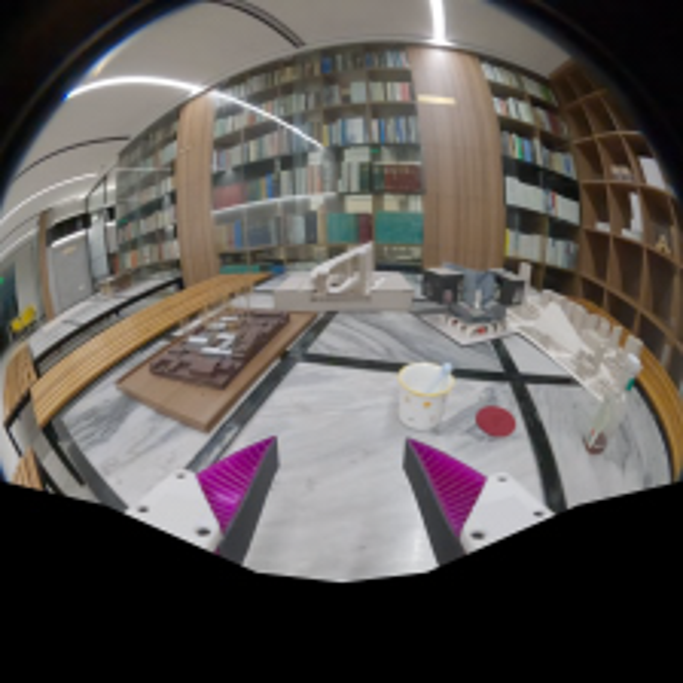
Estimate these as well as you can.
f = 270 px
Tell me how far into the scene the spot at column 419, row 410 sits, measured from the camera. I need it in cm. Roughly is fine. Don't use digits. Forty-three centimetres
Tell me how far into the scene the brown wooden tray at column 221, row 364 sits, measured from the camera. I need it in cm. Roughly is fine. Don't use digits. Fifty-nine centimetres
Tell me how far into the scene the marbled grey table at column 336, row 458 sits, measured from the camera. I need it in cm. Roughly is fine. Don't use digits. Forty-one centimetres
